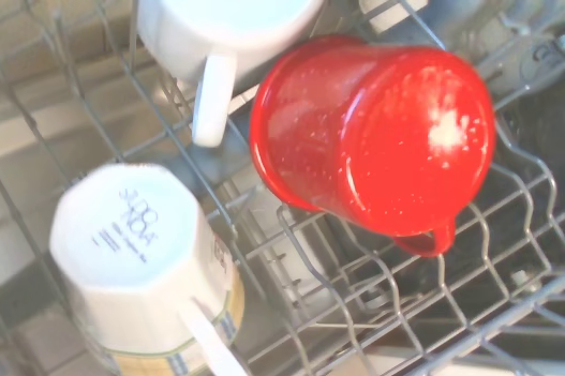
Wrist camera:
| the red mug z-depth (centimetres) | 26.2 |
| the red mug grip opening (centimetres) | 7.4 |
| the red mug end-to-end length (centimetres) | 11.5 |
